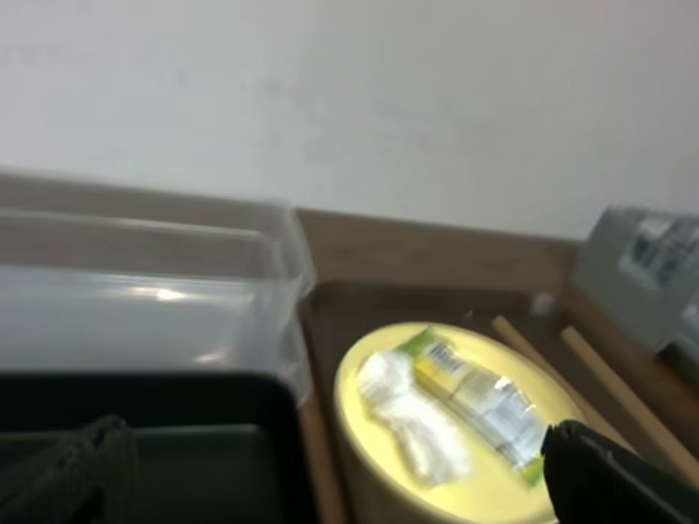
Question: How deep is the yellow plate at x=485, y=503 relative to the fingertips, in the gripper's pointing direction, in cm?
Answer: approximately 14.0cm

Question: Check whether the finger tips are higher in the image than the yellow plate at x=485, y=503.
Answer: yes

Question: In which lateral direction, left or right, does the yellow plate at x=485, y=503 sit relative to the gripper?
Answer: right

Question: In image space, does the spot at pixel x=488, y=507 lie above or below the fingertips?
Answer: below

